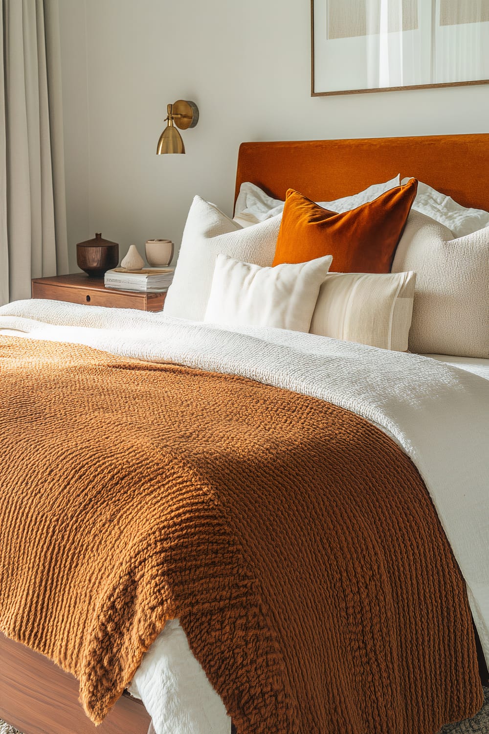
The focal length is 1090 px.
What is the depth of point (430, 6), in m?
3.873
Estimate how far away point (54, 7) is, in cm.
463.0
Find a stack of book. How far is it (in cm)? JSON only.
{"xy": [139, 279], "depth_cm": 422.7}
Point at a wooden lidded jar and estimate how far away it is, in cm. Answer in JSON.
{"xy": [97, 255], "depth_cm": 451.0}
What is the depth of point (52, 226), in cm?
474.1
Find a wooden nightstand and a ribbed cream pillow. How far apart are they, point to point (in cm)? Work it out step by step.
Wooden nightstand: pixel (94, 292), depth ≈ 432.3 cm
Ribbed cream pillow: pixel (265, 293), depth ≈ 338.9 cm
Gap across the image ≈ 66.8 cm
Depth gap = 432.3 - 338.9 = 93.4 cm
Total distance = √(gap across the image² + depth gap²) = √(66.8² + 93.4²) = 114.8 cm
